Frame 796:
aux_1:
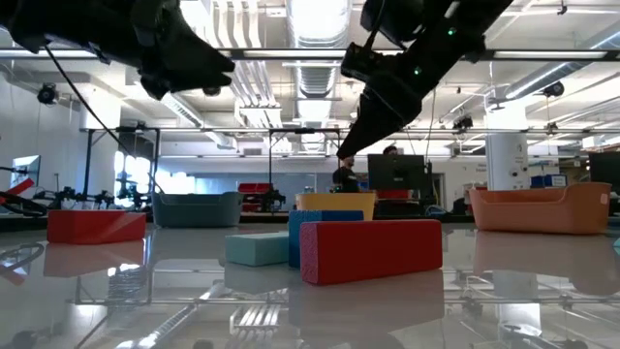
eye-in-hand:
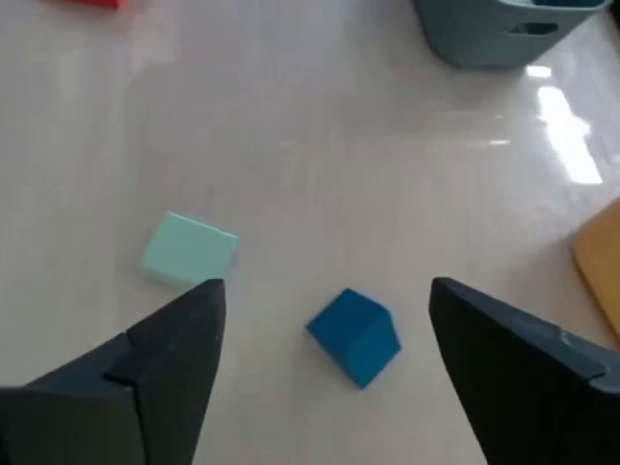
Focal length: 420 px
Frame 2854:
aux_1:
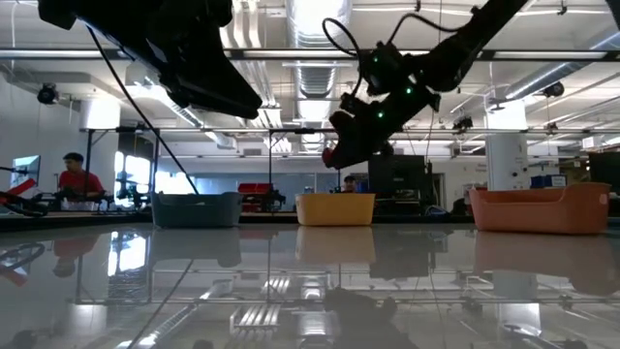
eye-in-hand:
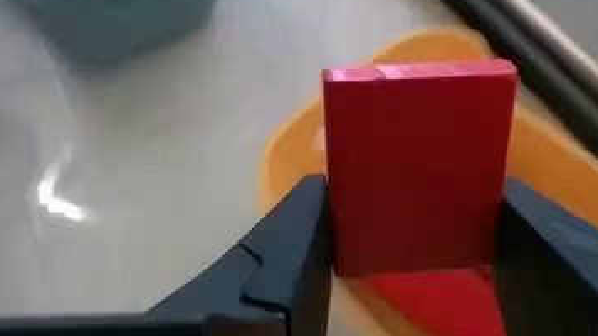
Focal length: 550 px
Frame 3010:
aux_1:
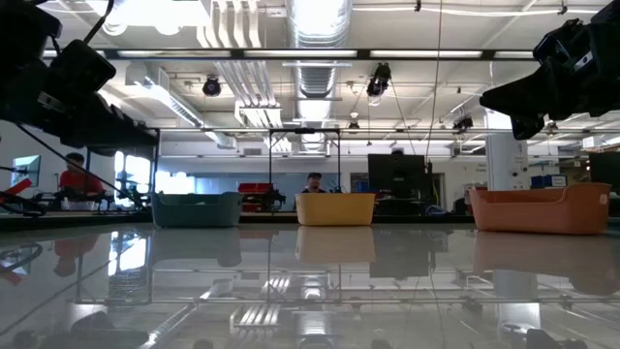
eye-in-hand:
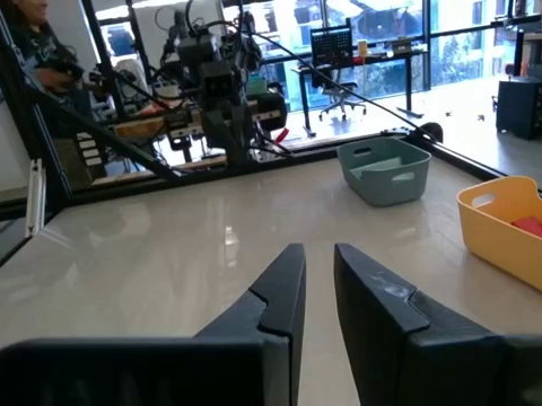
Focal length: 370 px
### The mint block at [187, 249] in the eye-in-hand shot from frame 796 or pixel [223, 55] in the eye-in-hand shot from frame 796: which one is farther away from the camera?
pixel [223, 55] in the eye-in-hand shot from frame 796

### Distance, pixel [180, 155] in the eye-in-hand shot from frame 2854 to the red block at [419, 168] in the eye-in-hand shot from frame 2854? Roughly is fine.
Best guess: 177 millimetres.

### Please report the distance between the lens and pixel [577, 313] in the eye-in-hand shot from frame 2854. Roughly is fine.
That's 67 millimetres.

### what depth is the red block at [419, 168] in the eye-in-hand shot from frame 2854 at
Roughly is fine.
Around 88 millimetres.

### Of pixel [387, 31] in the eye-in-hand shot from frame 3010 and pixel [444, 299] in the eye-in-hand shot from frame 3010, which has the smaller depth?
Pixel [444, 299] in the eye-in-hand shot from frame 3010 is nearer the lens.

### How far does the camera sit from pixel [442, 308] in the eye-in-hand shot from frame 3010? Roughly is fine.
It's 66 millimetres away.

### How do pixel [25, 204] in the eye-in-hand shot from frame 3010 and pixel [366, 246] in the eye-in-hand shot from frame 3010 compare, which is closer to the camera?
Pixel [366, 246] in the eye-in-hand shot from frame 3010 is nearer.

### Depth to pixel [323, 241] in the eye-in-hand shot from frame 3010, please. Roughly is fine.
452 millimetres.

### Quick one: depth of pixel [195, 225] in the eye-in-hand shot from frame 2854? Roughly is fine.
The camera is 234 millimetres from pixel [195, 225] in the eye-in-hand shot from frame 2854.

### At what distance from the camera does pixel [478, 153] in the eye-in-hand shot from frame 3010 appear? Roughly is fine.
That's 2847 millimetres.

